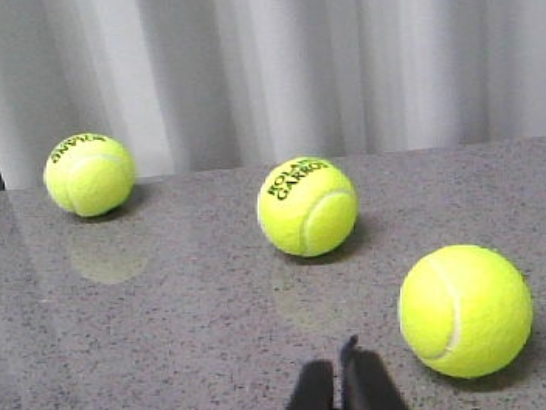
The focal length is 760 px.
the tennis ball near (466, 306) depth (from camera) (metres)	0.36
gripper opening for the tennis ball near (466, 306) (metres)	0.06
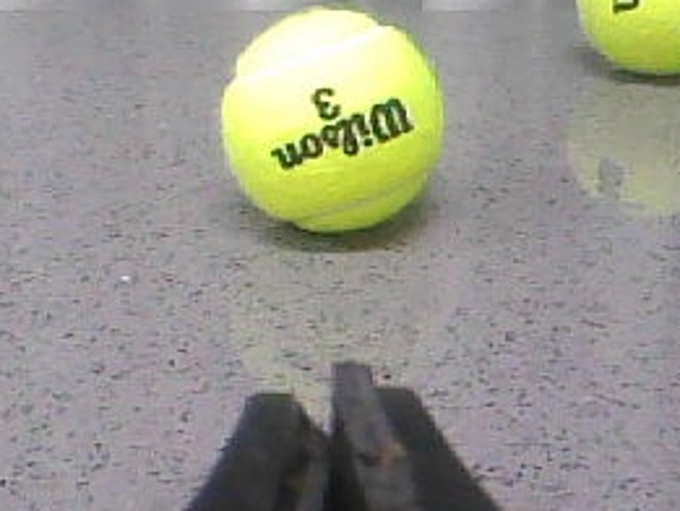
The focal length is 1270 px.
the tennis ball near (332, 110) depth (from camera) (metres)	0.36
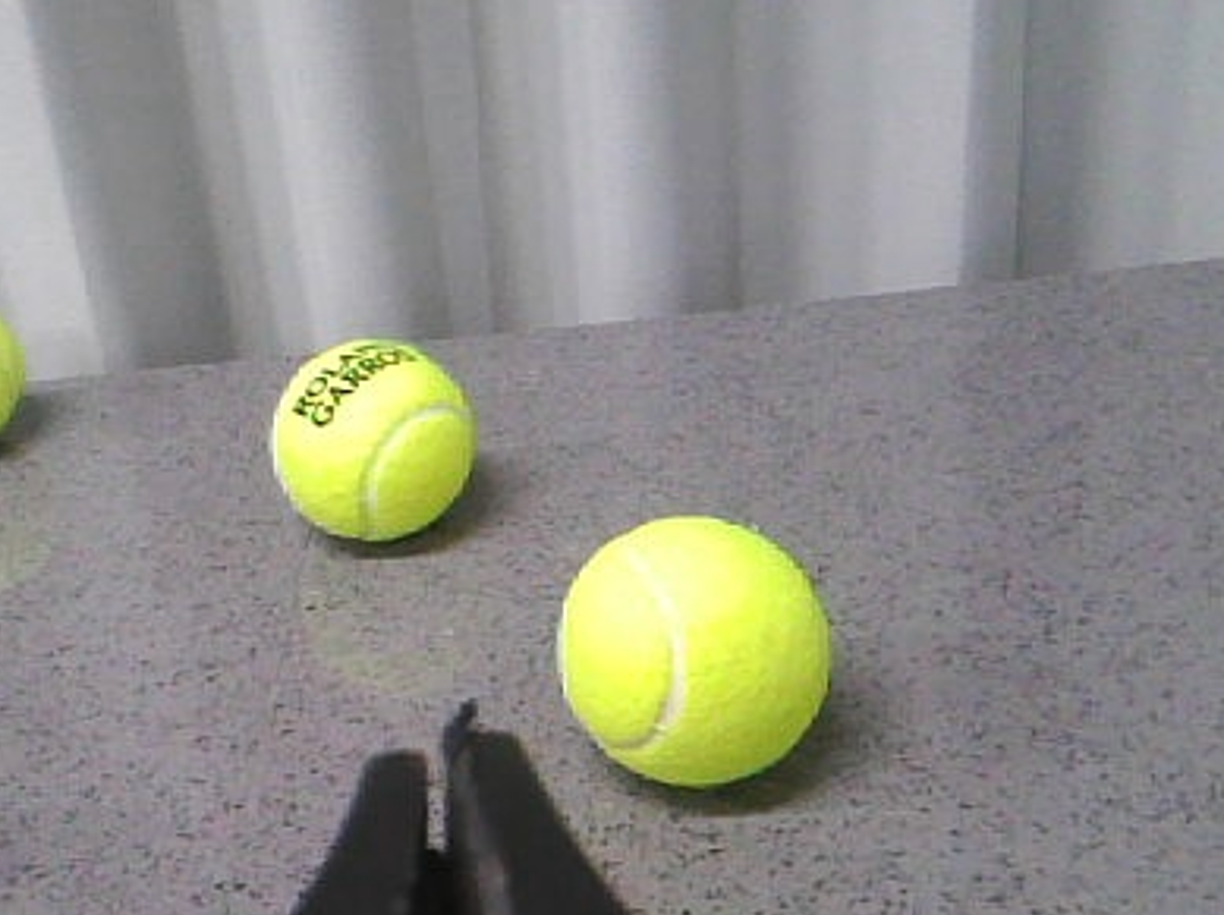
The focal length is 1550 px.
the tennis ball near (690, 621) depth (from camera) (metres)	0.36
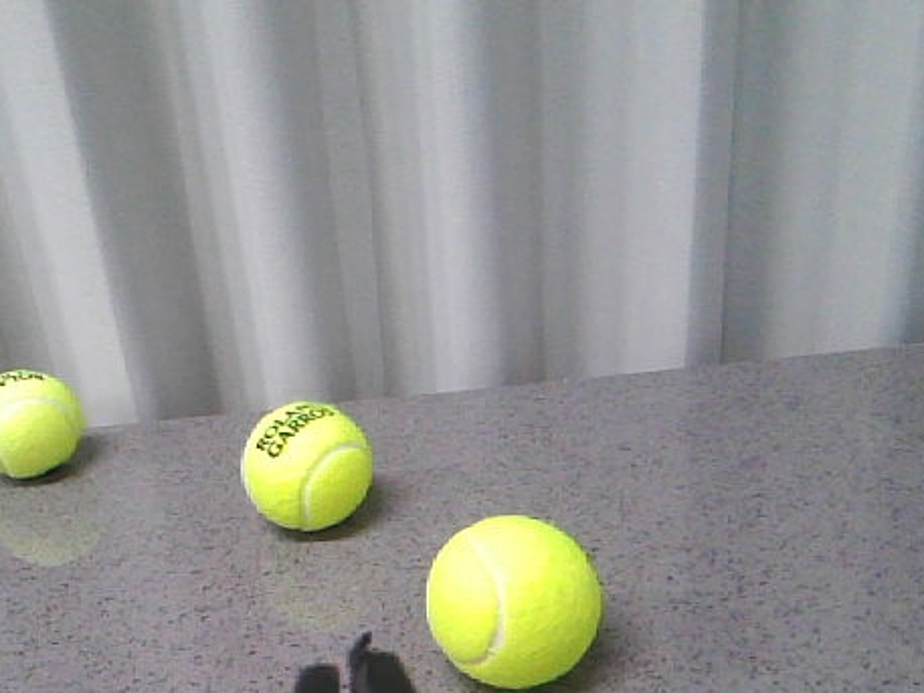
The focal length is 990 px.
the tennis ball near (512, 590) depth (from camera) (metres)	0.36
